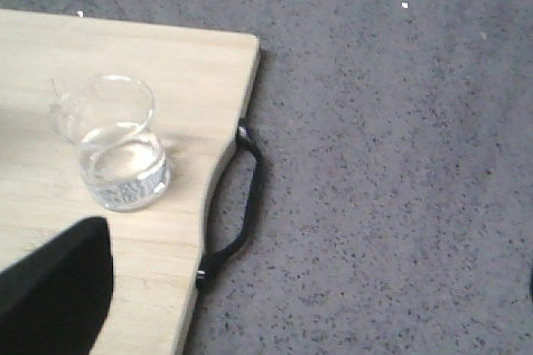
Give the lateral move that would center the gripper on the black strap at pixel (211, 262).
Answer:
left: 6.3cm
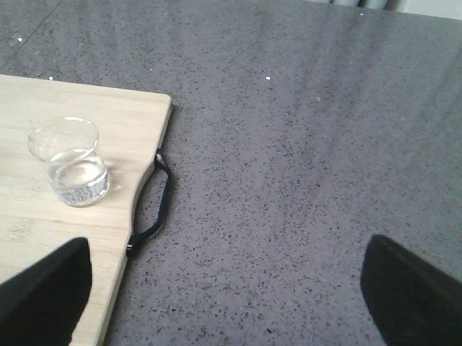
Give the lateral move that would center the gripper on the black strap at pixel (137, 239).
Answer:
left: 7.6cm
